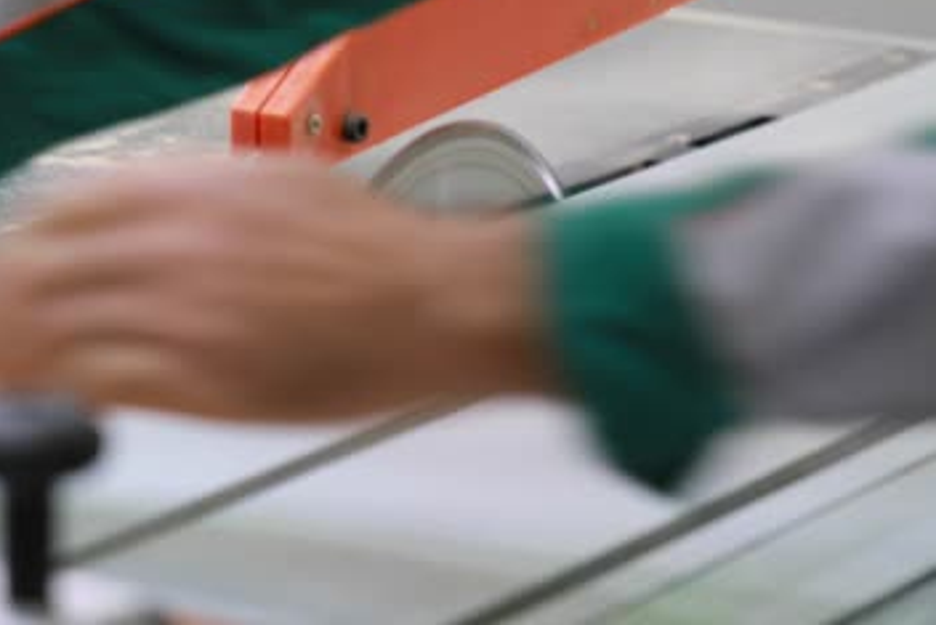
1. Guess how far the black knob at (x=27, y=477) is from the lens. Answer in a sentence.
The z-distance from the camera to the black knob at (x=27, y=477) is 1.47 metres.
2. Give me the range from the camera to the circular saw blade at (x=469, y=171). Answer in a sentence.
The circular saw blade at (x=469, y=171) is at a depth of 2.84 metres.
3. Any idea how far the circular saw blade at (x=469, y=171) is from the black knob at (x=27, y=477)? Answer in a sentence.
The vector from the circular saw blade at (x=469, y=171) to the black knob at (x=27, y=477) has a length of 1.39 metres.
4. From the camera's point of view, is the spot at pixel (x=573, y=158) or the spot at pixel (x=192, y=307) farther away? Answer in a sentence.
Seen from the camera, of the spot at pixel (x=192, y=307) and the spot at pixel (x=573, y=158) the further one is the spot at pixel (x=573, y=158).
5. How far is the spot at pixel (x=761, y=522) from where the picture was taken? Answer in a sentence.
Along the camera's viewing axis, the spot at pixel (x=761, y=522) is 1.92 metres out.
